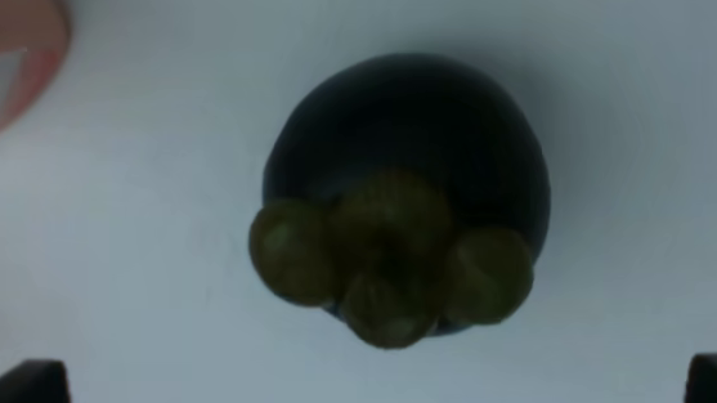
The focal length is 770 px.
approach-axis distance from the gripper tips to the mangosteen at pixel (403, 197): 3.8 centimetres
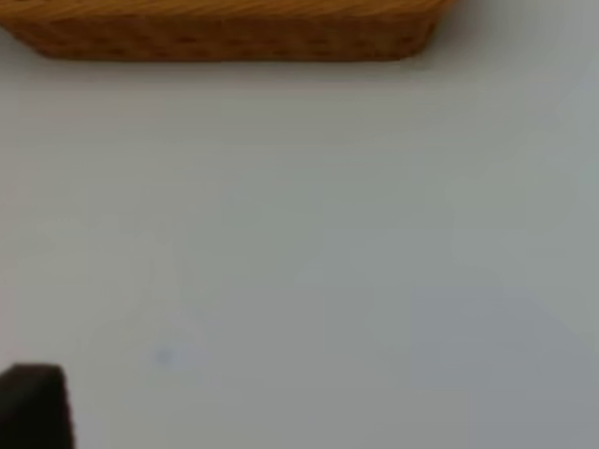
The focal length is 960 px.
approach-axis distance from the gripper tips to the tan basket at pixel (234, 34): 41.1 centimetres
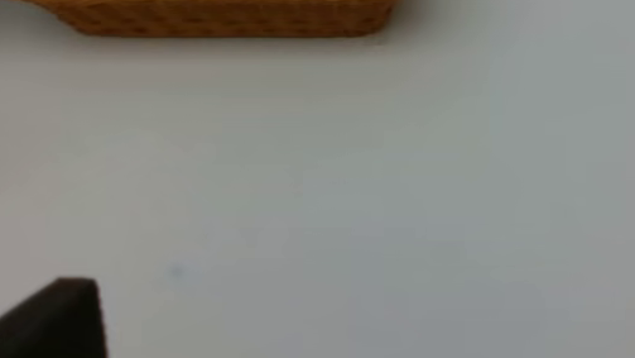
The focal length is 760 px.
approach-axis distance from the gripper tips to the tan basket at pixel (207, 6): 41.0 centimetres
